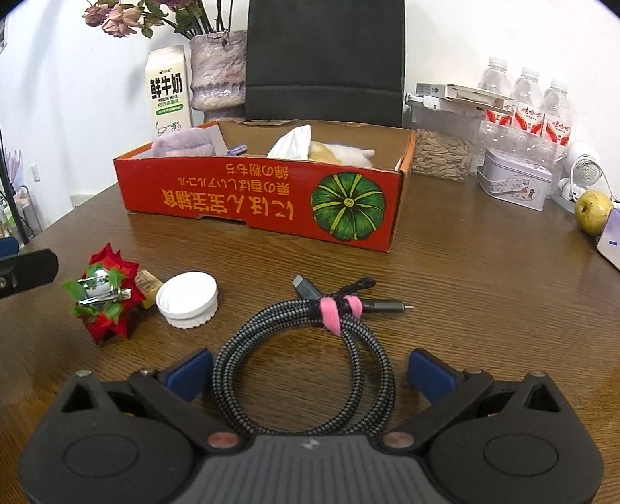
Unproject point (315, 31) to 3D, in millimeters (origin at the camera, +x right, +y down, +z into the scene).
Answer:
(7, -334, 358)

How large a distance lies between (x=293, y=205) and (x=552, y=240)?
0.314 meters

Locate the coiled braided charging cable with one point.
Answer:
(303,378)

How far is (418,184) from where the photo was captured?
0.388m

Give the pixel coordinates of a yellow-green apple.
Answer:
(593, 211)

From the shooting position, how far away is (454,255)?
243 millimetres

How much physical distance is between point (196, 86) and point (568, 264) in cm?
60.0

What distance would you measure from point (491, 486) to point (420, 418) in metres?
0.028

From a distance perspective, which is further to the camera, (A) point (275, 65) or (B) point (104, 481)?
(A) point (275, 65)

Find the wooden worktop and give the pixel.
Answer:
[472,273]

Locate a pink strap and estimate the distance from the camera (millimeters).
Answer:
(332,309), 158 millimeters

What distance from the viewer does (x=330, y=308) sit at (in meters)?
0.159

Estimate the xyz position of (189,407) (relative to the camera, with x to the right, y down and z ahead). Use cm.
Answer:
(-3.1, 3.8, 6.4)

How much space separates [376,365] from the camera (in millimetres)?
141

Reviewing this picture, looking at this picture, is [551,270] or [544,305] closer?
[544,305]

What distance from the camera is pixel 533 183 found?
33.8cm

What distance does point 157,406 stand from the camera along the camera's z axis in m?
0.062

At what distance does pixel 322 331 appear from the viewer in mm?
169

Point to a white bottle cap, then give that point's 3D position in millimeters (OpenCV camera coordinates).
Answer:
[187,299], at (-75, 28, 171)

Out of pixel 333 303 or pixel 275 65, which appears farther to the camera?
pixel 275 65

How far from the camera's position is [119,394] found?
0.225ft

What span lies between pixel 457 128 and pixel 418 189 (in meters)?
0.123

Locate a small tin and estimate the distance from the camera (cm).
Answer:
(514,178), 34.5 cm
